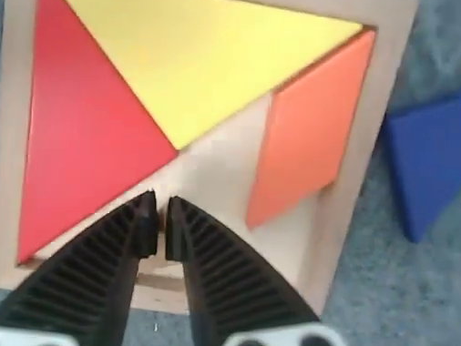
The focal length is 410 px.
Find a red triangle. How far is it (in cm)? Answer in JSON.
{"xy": [83, 113], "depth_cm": 13.2}
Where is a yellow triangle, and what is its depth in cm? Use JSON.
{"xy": [200, 49], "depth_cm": 12.6}
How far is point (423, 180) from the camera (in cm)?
13.9
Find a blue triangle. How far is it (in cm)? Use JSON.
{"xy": [433, 158], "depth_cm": 13.8}
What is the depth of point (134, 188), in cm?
14.1
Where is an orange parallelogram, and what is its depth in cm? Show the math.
Pixel: (310, 131)
Opposite edges: (267, 117), (347, 138)
Apparent span = √((347 − 267)² + (138 − 117)²) = 83 px
True span ≈ 2.7 cm
Depth = focal length × true span ÷ apparent span = 410 × 2.7 ÷ 83 = 13.3 cm
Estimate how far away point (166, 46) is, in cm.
12.6
